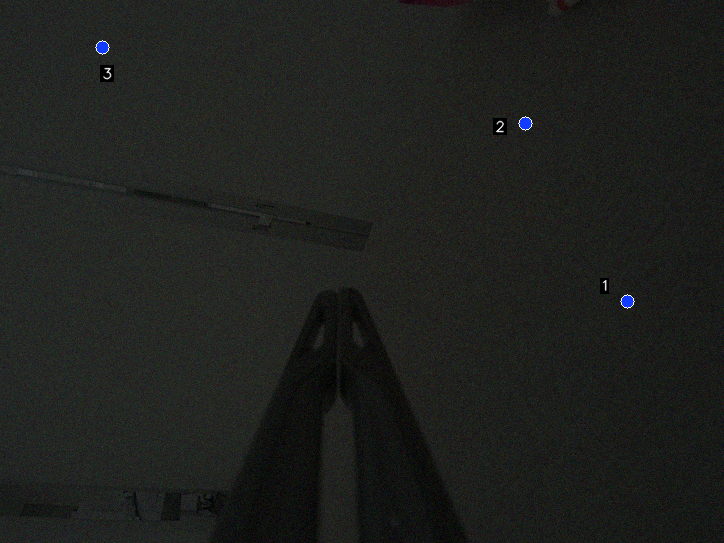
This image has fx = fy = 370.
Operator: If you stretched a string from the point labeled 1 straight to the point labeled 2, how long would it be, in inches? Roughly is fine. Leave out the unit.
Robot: 4
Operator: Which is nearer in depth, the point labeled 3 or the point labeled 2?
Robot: point labeled 2
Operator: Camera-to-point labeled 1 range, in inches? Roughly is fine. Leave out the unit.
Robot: 6
